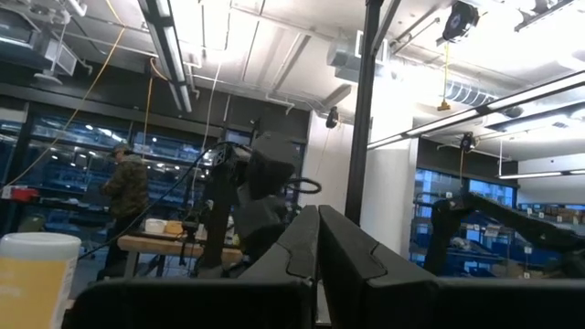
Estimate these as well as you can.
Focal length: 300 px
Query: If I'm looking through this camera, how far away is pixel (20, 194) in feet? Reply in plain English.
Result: Seen from the camera, pixel (20, 194) lies at a depth of 11 feet.
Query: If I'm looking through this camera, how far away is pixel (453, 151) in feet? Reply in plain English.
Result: Seen from the camera, pixel (453, 151) lies at a depth of 16 feet.
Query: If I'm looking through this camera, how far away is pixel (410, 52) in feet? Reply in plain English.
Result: Seen from the camera, pixel (410, 52) lies at a depth of 10 feet.
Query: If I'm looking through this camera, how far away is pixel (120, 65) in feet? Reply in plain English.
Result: Seen from the camera, pixel (120, 65) lies at a depth of 14 feet.
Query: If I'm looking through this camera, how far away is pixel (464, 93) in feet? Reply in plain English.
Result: Seen from the camera, pixel (464, 93) lies at a depth of 10 feet.
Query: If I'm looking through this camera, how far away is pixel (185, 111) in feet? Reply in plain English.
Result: Seen from the camera, pixel (185, 111) lies at a depth of 14 feet.
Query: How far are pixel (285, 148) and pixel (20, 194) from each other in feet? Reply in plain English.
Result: Pixel (285, 148) and pixel (20, 194) are 14 feet apart.
